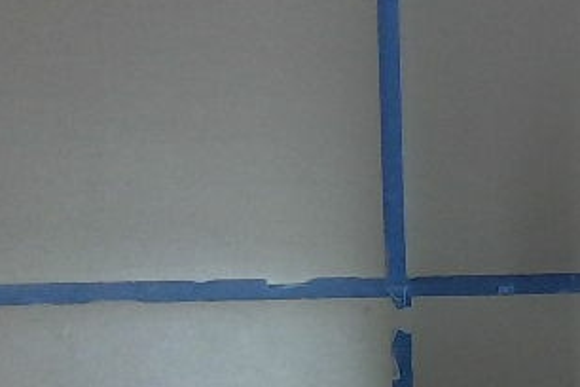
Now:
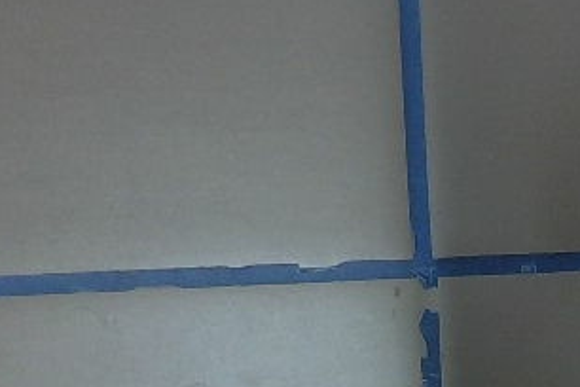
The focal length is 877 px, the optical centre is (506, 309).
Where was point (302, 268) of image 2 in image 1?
[270, 284]
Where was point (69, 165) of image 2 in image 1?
[25, 171]
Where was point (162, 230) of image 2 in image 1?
[122, 241]
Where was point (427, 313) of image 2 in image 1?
[399, 334]
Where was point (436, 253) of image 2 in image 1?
[410, 272]
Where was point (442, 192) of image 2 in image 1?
[418, 209]
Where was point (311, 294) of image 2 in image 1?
[278, 312]
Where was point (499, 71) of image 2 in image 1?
[479, 86]
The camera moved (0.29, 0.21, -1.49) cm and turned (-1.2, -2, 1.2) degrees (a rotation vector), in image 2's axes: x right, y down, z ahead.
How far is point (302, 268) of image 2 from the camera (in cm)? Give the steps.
In image 1: (270, 284)
Lens distortion: small
With the camera's turn undone = (270, 284) rotated by (1.2, 2, -1.2) degrees = (302, 270)
Parallax in y = 270 - 268 = 2 px, too small to triangulate
Depth ~ 44.0 cm
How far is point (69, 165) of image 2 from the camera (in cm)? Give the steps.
In image 1: (25, 171)
Lens distortion: small
With the camera's turn undone = (25, 171) rotated by (1.2, 2, -1.2) degrees = (60, 164)
Parallax in x = 60 - 69 = -9 px, too small to triangulate
Depth ~ 42.3 cm
